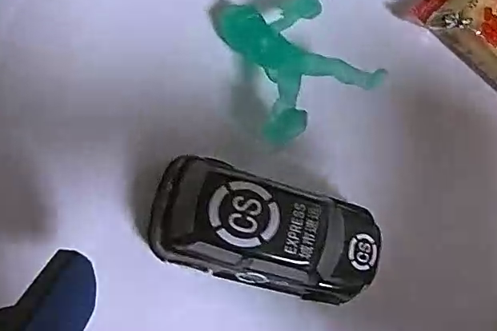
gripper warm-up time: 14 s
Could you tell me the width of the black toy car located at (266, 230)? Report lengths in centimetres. 3 cm.
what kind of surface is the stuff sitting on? A plain white surface
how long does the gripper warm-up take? The gripper warm-up takes 14 s.
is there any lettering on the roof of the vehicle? Yes, there is lettering on its roof.
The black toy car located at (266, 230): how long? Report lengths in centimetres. 7 cm.
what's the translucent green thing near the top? It looks like a small green plastic figure with its limbs spread out.
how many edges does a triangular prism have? Nine edges
